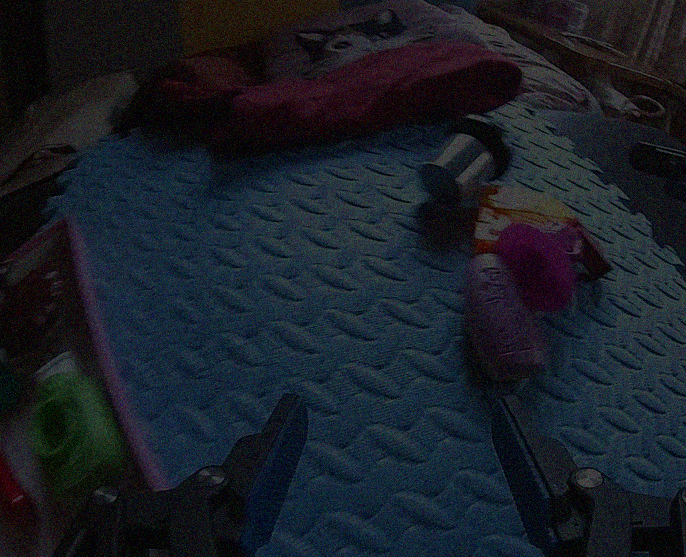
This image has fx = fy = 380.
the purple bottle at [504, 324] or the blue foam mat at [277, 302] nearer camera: purple bottle
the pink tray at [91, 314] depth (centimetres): 17.3
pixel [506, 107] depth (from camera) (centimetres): 41.2
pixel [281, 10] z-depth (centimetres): 72.1
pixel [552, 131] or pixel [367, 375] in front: pixel [367, 375]
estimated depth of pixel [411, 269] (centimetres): 23.3
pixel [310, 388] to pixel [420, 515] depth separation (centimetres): 4.2
